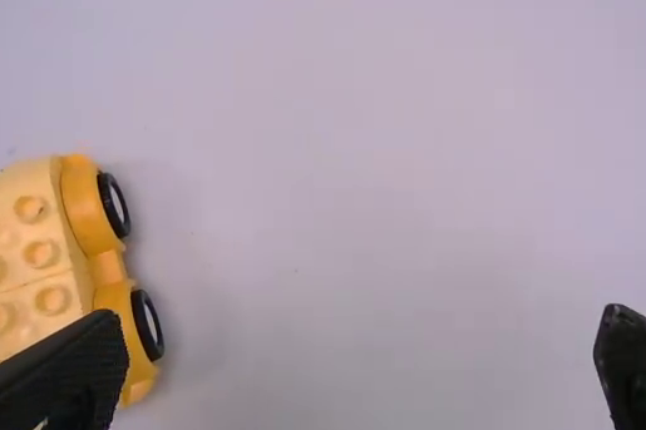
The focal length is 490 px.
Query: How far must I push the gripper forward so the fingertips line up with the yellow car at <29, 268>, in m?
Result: 0.055
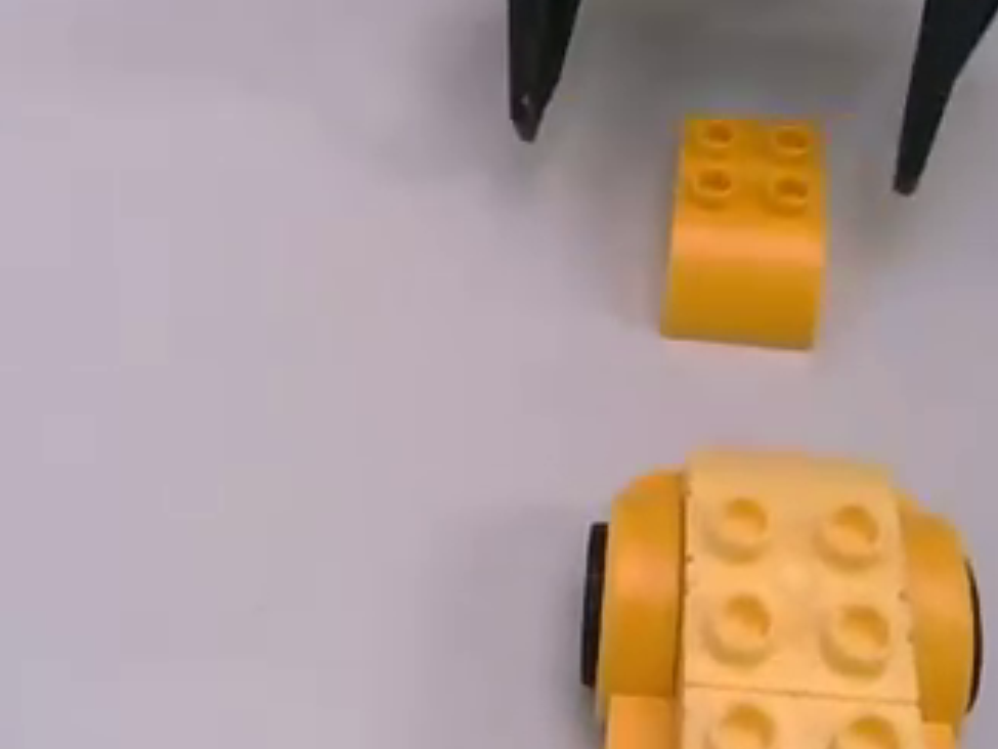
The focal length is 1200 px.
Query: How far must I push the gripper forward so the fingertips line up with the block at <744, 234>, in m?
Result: 0.154
